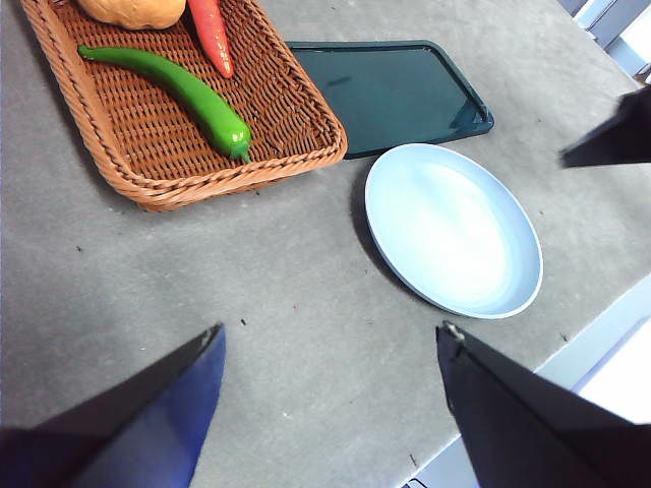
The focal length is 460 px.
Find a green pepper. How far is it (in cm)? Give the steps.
Position in the image: (222, 126)
Opposite edges: (110, 46), (250, 143)
Apparent size = sqrt((250 - 110)^2 + (143 - 46)^2) = 170 px
True size: about 14.3 cm
Depth = focal length * true size / apparent size = 460 * 14.3 / 170 = 38.7 cm
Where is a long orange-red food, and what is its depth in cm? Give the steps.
Position in the image: (209, 22)
Opposite edges: (200, 41), (226, 34)
Apparent size = sqrt((226 - 200)^2 + (41 - 34)^2) = 27 px
True size: about 2.4 cm
Depth = focal length * true size / apparent size = 460 * 2.4 / 27 = 40.9 cm
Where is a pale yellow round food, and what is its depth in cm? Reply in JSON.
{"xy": [125, 17], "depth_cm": 40.3}
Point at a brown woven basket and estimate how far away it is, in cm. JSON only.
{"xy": [153, 155], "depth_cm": 36.8}
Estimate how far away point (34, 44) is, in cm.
39.1
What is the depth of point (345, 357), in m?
0.356
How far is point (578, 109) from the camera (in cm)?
72.3
